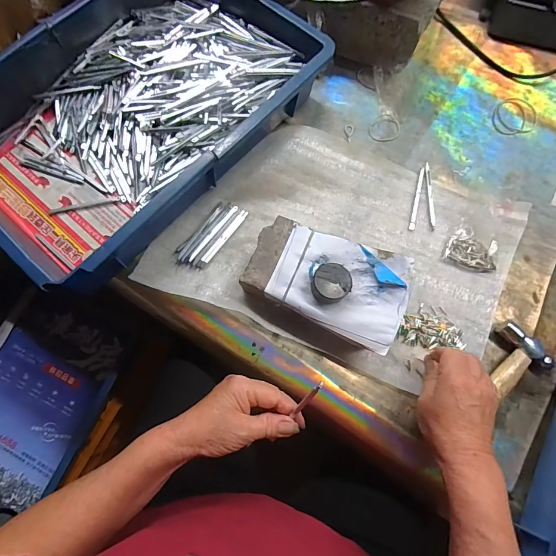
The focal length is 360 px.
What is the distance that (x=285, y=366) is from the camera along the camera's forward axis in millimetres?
400

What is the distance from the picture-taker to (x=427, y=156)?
483 mm

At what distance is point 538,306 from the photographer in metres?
0.43

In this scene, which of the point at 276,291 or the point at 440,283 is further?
the point at 440,283

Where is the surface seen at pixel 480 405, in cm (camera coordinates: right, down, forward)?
(17.6, 11.3, 32.8)

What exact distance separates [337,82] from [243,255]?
284 millimetres

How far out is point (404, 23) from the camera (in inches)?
18.01

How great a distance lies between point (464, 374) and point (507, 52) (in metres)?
0.47

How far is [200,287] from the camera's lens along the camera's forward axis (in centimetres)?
40.7

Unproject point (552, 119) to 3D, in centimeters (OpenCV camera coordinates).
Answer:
(35.8, -20.8, 50.8)

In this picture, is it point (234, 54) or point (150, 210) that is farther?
point (234, 54)

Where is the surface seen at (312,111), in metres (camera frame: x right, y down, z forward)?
(0.045, -0.226, 0.499)

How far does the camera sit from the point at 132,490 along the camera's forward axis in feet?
0.94

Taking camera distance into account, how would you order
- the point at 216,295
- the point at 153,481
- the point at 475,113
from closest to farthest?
the point at 153,481
the point at 216,295
the point at 475,113

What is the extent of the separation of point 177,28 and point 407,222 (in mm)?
384

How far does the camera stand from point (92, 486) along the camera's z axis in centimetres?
28.1

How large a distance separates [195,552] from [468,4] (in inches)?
29.30

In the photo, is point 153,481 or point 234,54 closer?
point 153,481

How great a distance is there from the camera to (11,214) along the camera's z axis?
0.41 m

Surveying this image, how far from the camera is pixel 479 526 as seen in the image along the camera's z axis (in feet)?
0.94

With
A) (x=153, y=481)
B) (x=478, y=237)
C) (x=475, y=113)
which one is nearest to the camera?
(x=153, y=481)

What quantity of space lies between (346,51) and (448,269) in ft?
1.06

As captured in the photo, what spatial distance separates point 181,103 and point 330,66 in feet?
0.71
